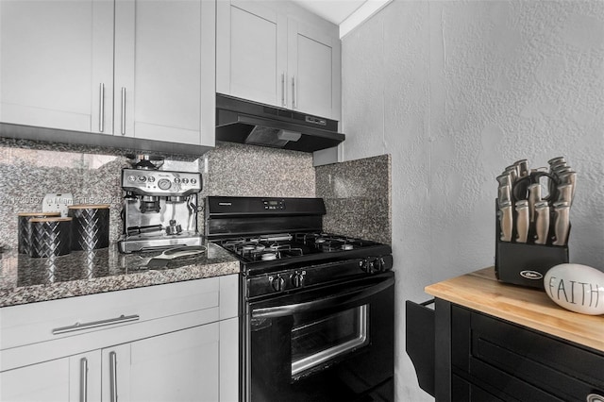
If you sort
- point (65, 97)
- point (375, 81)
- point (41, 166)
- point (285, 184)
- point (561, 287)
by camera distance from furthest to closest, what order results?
point (285, 184), point (375, 81), point (41, 166), point (65, 97), point (561, 287)

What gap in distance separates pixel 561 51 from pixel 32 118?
6.41ft

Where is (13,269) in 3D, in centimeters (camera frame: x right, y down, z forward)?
(-100, 24, 92)

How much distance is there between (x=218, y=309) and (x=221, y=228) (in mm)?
686

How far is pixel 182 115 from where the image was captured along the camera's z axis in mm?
1294

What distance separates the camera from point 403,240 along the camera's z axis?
4.92 ft

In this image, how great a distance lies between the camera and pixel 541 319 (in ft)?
1.87

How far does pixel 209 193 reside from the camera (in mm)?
1685

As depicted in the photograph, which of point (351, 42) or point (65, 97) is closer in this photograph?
point (65, 97)

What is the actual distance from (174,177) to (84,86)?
0.52 m

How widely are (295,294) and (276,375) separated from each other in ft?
1.07

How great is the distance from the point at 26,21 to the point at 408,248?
6.38ft

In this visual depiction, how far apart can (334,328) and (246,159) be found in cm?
120

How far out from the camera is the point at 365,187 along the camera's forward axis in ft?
5.63

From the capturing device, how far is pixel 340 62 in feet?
6.24

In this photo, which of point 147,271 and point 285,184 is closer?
point 147,271

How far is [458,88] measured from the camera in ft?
4.04

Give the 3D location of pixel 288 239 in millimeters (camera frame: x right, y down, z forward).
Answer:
(-94, 263, 1807)

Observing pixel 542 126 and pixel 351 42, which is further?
pixel 351 42

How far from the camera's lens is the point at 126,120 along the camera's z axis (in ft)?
3.82

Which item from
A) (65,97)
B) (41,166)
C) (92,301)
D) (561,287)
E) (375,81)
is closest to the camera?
(561,287)

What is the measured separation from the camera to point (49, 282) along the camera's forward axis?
779 millimetres

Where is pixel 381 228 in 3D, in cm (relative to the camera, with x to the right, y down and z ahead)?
(49, 17, 161)
